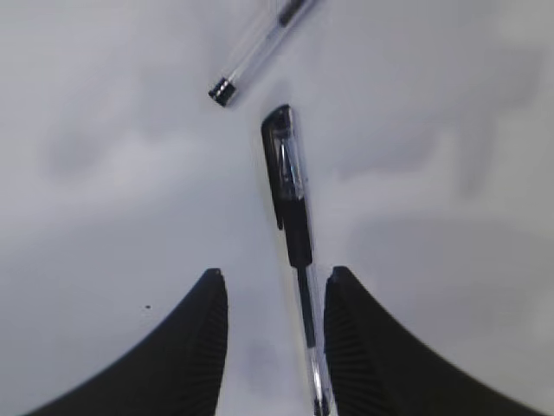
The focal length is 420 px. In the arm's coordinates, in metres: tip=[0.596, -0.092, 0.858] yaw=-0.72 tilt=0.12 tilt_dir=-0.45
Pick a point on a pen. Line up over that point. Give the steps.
Pen: pixel (260, 43)
Going straight down, the gripper lands at: (253, 193)
Gap right in the picture ≈ 0.005 m
Gap up in the picture ≈ 0.060 m
Picture right, in the arm's axes = (cos(yaw), sin(yaw)) = (cos(-0.72), sin(-0.72)) = (0.752, -0.659)
Picture up, in the arm's axes = (-sin(yaw), cos(yaw)) = (0.659, 0.752)
Move = gap right × picture right + gap up × picture up = 0.005 × (0.752, -0.659) + 0.060 × (0.659, 0.752) = (0.043, 0.042) m
Target = tip + move = (0.596, -0.092) + (0.043, 0.042) = (0.639, -0.050) m
Length of the move = √(0.043² + 0.042²) = 0.060 m
Lined up to begin with (within 0.02 m)? 0.060 ≥ 0.02, so no
